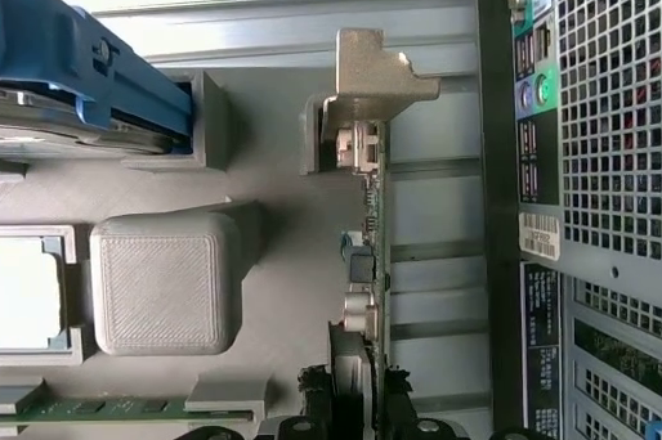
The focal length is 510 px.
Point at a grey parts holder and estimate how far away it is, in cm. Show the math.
Position in the image: (169, 270)
Opposite edges: (174, 213), (180, 354)
Span in pixels = √((180 − 174)² + (354 − 213)²) = 141 px
Actual span ≈ 2.9 cm
Distance = focal length × actual span / span in pixels = 510 × 2.9 / 141 = 10.5 cm
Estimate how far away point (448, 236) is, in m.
0.25
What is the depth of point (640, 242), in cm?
14.9
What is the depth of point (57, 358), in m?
0.23
